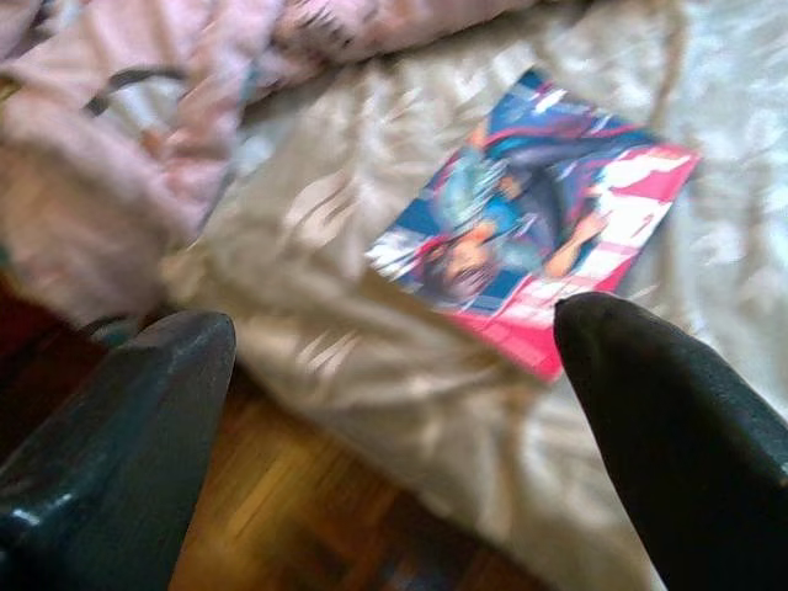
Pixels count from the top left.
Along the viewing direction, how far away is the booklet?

About 14.2 inches.

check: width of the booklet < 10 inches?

yes

